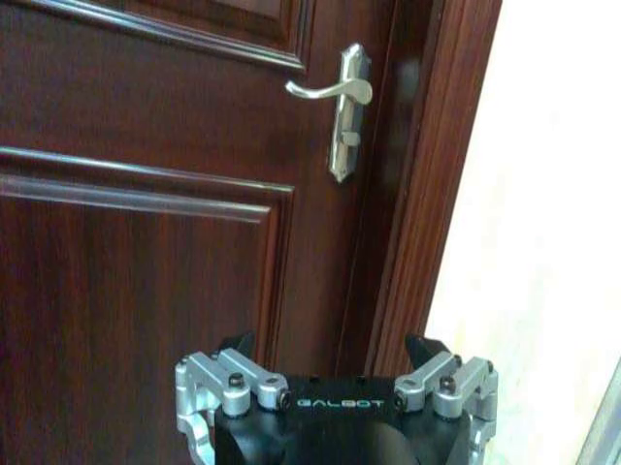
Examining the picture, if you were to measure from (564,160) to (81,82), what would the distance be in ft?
2.257

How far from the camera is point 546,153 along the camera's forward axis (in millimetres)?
479

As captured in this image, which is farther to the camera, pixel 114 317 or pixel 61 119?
pixel 114 317

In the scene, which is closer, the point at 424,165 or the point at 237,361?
the point at 237,361

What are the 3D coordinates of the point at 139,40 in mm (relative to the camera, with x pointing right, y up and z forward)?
(-223, 185, 399)

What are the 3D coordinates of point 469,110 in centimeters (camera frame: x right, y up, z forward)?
(19.4, 11.8, 40.0)

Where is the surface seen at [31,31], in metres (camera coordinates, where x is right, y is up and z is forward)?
(-0.332, 0.179, 0.372)

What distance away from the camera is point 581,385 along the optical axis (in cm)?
65.3

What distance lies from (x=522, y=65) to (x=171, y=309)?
58.0 cm

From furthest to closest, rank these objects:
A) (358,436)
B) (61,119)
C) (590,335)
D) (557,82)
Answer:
(590,335) > (557,82) > (61,119) > (358,436)

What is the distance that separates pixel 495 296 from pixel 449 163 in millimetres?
226

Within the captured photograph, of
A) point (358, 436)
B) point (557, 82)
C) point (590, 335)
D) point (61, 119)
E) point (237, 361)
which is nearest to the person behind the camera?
point (358, 436)

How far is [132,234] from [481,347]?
584mm

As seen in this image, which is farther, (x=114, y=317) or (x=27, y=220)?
(x=114, y=317)

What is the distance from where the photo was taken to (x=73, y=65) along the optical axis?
0.389 metres

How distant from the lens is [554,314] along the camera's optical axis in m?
0.577

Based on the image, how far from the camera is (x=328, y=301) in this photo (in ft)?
1.869

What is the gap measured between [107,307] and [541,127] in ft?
2.231

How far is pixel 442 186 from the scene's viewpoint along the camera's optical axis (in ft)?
1.378

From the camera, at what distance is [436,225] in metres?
0.432

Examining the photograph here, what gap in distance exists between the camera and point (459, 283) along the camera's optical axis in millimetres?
503

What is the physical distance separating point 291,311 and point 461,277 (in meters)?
0.283

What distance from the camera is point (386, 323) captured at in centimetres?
46.9
